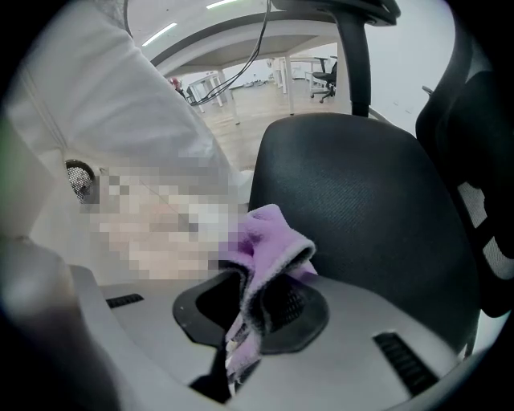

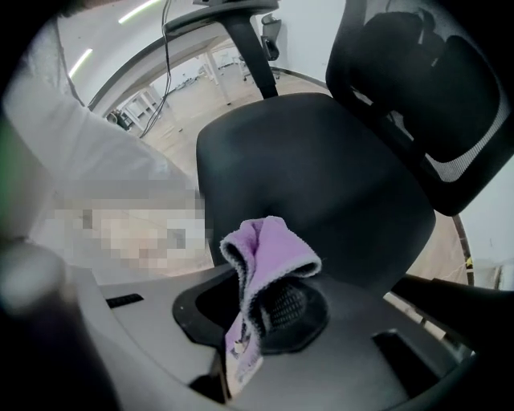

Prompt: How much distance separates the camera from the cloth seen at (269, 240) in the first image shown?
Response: Somewhere near 9.6 centimetres.

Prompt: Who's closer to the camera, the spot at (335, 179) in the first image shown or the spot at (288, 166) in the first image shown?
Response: The spot at (335, 179) in the first image shown is closer to the camera.

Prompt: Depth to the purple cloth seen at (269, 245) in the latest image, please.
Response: Its depth is about 8.9 centimetres.

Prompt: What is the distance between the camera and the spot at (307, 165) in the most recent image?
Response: 20.0 centimetres from the camera.

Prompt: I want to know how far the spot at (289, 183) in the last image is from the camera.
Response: The spot at (289, 183) in the last image sits about 19.5 centimetres away.

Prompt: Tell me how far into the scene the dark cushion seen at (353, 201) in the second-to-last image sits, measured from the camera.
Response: It's 12.3 centimetres away.

